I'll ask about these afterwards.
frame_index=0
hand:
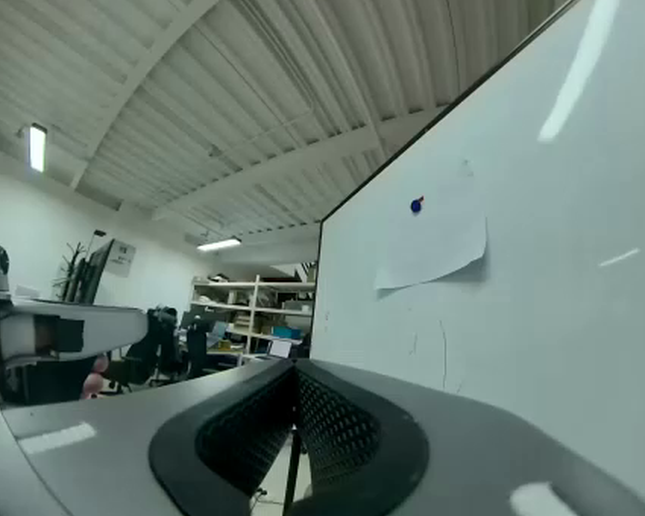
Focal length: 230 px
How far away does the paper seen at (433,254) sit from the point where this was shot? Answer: 0.44 m
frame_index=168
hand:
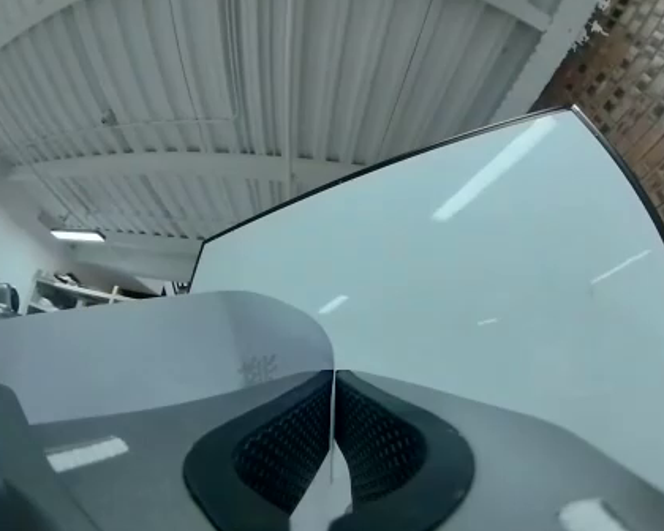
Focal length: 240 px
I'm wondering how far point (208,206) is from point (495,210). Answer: 2.66 m
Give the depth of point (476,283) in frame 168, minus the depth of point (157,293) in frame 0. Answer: -2.98 m
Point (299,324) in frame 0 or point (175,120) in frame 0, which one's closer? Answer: Point (175,120) in frame 0
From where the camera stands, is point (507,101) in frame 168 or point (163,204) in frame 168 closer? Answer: Point (507,101) in frame 168
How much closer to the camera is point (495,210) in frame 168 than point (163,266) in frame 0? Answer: 3.07 m
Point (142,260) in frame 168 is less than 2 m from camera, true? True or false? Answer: False
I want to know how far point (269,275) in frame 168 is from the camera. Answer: 0.55 m
